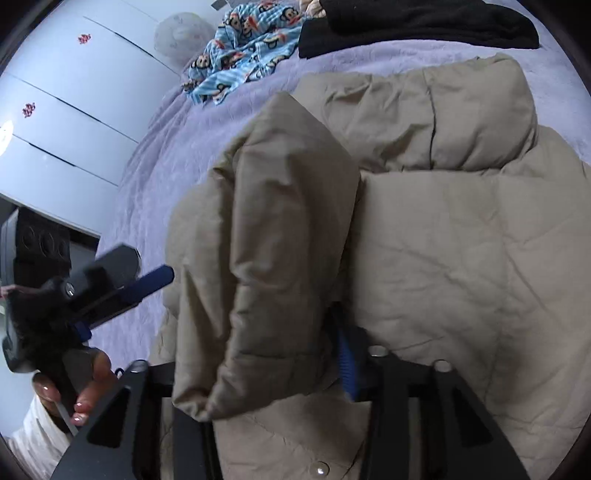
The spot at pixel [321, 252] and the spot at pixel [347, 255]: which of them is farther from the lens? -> spot at pixel [347, 255]
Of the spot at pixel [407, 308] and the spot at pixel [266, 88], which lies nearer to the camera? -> spot at pixel [407, 308]
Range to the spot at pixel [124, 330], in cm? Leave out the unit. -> 35.1
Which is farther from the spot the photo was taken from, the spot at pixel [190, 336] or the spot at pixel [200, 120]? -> spot at pixel [200, 120]
